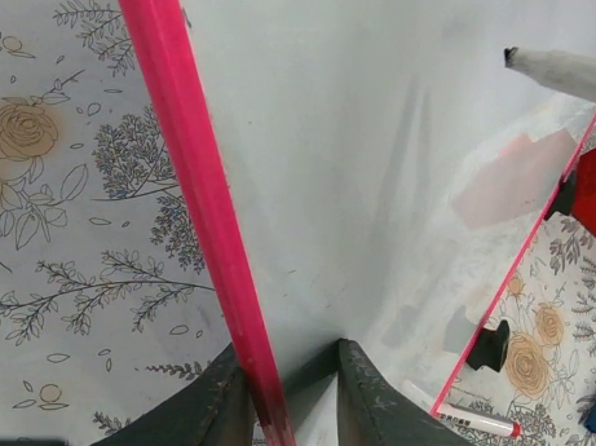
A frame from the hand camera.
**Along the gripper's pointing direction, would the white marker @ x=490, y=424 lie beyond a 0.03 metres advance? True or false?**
True.

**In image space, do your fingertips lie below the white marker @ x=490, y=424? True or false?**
False.

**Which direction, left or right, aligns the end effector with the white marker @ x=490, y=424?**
Right.

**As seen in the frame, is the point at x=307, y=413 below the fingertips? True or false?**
True.

